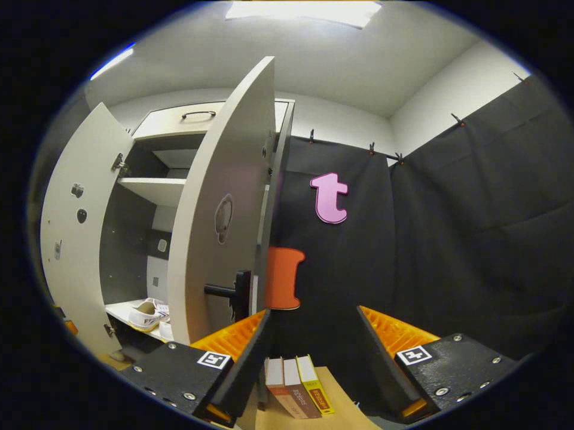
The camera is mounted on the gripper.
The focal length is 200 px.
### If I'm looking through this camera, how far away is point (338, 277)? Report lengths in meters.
Looks like 0.773m.

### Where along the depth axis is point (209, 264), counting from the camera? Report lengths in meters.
Roughly 0.141m from the viewpoint.

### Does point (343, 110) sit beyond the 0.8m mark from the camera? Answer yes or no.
yes

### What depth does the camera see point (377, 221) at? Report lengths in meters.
Point (377, 221) sits about 0.871m away.

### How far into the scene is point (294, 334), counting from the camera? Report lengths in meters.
Maybe 0.679m.

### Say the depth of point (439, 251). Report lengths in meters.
About 0.599m.

